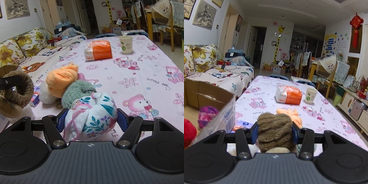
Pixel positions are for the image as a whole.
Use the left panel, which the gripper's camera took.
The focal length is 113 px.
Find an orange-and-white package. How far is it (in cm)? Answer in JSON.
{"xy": [98, 50], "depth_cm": 43.1}
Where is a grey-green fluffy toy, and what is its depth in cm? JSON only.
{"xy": [77, 92], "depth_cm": 21.5}
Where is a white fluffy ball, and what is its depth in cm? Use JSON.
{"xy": [45, 93], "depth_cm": 24.6}
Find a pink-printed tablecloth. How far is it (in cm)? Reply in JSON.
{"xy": [151, 81], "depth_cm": 26.4}
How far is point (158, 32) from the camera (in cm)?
167.1
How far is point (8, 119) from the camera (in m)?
0.223
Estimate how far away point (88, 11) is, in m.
3.751
